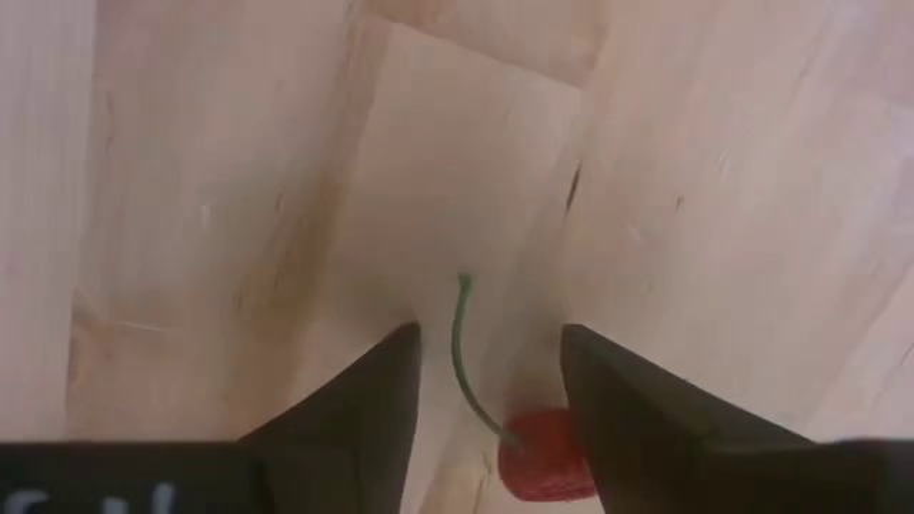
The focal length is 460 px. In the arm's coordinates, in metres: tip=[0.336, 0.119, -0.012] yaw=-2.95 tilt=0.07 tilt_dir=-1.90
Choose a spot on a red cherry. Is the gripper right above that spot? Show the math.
Red cherry: at (544, 456)
Where the gripper would land: (498, 336)
Gap right in the image ≈ 0.010 m
Gap up in the image ≈ -0.023 m
Image right, in the arm's axes = (cos(yaw), sin(yaw)) = (cos(-2.95), sin(-2.95)) = (-0.982, -0.190)
Image up, in the arm's axes = (-sin(yaw), cos(yaw)) = (0.190, -0.982)
Move = gap right × image right + gap up × image up = 0.010 × (-0.982, -0.190) + (-0.023) × (0.190, -0.982) = (-0.014, 0.021) m
Target = tip + move = (0.336, 0.119) + (-0.014, 0.021) = (0.322, 0.140) m
Distance to move = √((-0.014)² + 0.021²) = 0.025 m
Lined up (within 0.02 m)? 0.025 ≥ 0.02, so no
